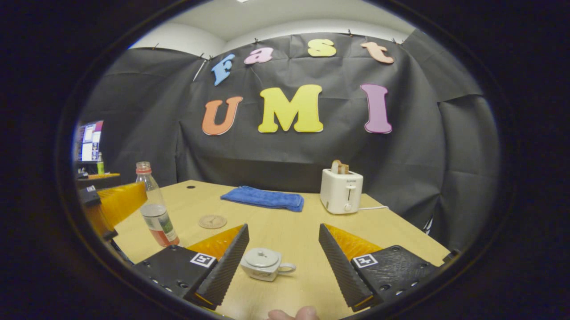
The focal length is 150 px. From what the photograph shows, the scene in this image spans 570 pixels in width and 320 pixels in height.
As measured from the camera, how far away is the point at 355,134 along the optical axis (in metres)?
0.62

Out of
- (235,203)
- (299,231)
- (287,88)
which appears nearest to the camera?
(299,231)

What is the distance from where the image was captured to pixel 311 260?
0.24 m

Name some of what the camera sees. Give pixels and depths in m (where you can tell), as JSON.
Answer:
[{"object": "bottle", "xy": [153, 213]}, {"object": "coaster", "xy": [212, 221], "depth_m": 0.364}, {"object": "small pale teapot", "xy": [263, 263], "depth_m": 0.160}]

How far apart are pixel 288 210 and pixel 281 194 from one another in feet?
0.50

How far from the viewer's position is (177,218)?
0.33 metres

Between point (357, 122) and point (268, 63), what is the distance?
0.77 meters

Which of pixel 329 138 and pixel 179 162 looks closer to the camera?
pixel 329 138

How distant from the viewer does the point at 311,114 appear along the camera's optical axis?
0.69m

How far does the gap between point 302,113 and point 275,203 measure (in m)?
0.53

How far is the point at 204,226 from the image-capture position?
1.060ft

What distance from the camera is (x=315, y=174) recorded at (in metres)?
0.71

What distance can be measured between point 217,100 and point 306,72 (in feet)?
2.17

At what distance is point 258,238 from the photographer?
32.0 cm

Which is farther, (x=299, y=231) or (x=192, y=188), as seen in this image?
(x=192, y=188)

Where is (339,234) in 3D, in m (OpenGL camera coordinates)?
(0.051, -0.077, -0.115)

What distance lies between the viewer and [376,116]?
557 mm

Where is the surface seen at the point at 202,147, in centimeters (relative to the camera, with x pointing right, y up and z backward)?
(-57.8, 12.5, -84.9)
